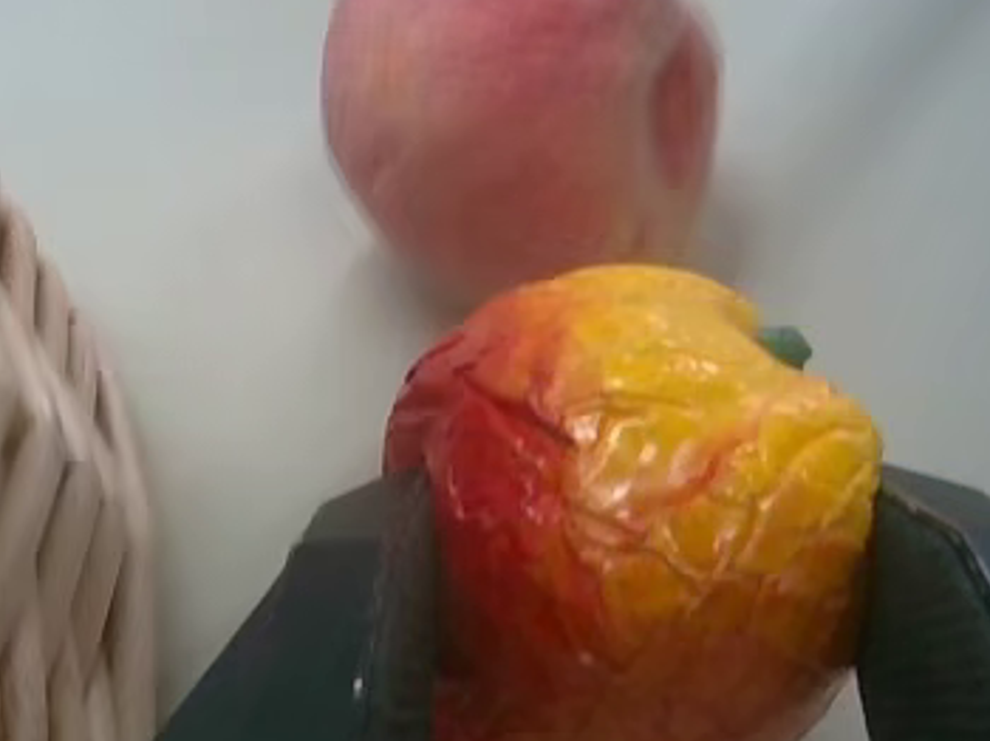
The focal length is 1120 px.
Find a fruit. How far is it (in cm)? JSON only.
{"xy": [635, 544], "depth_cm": 8.4}
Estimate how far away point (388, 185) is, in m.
0.158
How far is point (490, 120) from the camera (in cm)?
14.9
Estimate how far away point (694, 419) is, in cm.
8.8
